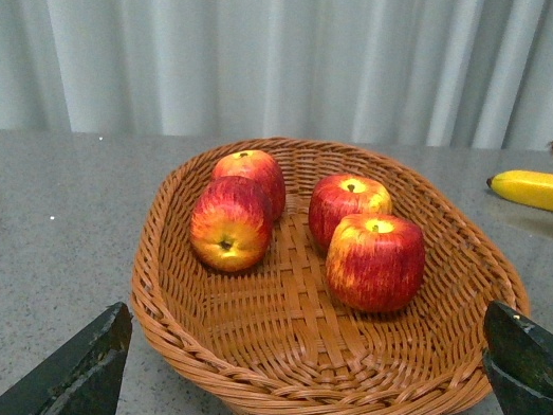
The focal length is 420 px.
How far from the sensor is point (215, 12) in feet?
2.025

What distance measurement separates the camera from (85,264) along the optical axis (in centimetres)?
36.0

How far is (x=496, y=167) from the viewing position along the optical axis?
608 mm

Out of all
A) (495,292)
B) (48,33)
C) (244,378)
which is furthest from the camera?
(48,33)

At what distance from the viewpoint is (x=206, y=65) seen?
64.3 centimetres

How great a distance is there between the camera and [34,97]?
0.676 meters

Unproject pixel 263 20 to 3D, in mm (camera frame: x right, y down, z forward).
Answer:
(-18, -261, 596)

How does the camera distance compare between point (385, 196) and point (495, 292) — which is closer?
point (495, 292)

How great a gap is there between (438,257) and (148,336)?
22.3cm

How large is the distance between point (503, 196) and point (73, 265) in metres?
0.478

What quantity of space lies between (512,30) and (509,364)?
2.136ft

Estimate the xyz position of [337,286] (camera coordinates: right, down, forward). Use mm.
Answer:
(42, 54, 288)

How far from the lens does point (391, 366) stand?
26.3 cm

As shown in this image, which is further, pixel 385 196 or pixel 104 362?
pixel 385 196

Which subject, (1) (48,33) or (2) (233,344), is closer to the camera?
(2) (233,344)

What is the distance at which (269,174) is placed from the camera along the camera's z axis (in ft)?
1.221

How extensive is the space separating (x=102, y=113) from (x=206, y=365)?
1.912 ft

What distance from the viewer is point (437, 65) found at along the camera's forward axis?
645 millimetres

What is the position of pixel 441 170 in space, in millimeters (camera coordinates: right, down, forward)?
(227, -50, 589)

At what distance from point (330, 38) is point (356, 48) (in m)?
0.042

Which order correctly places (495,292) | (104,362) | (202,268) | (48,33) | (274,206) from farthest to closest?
1. (48,33)
2. (274,206)
3. (202,268)
4. (495,292)
5. (104,362)

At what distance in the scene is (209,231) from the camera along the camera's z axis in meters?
0.313

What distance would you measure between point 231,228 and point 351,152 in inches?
7.51
